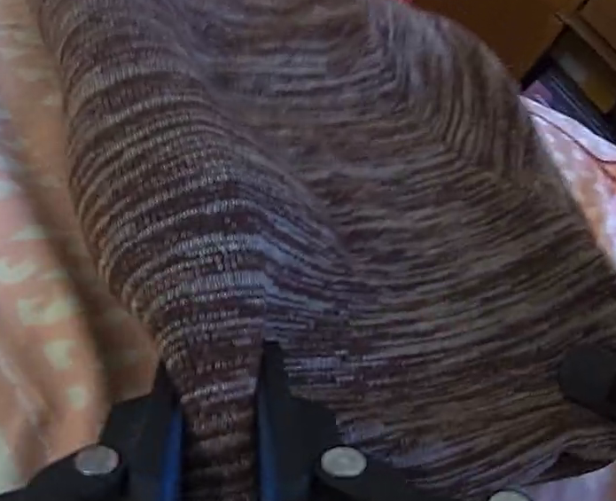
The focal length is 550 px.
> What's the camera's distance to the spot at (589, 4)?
about 1.031 m
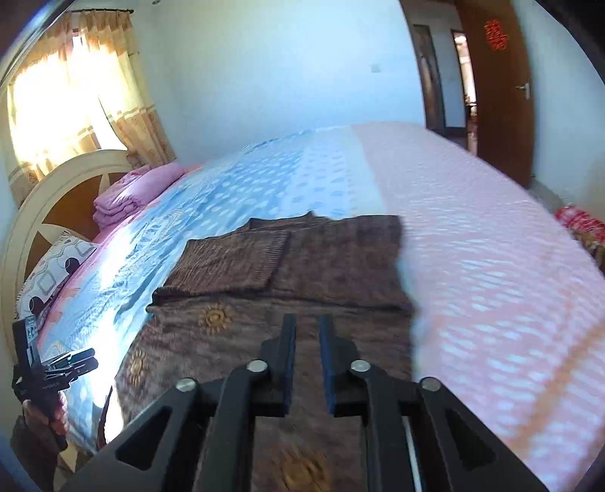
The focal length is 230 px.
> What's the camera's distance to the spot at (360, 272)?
about 0.283 m
